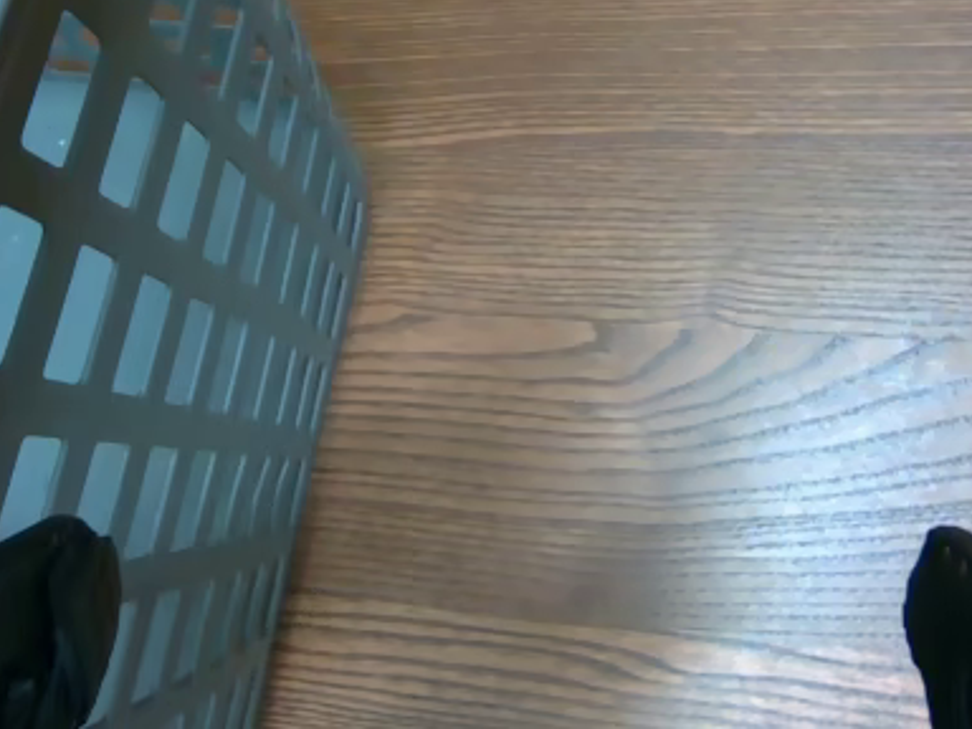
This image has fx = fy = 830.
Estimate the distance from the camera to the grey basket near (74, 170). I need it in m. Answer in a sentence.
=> The camera is 0.145 m from the grey basket.
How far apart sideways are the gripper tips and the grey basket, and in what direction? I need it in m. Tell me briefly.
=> 0.074 m to the left or so.
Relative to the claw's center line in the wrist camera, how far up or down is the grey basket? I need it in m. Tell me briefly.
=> Looks like 0.025 m up.
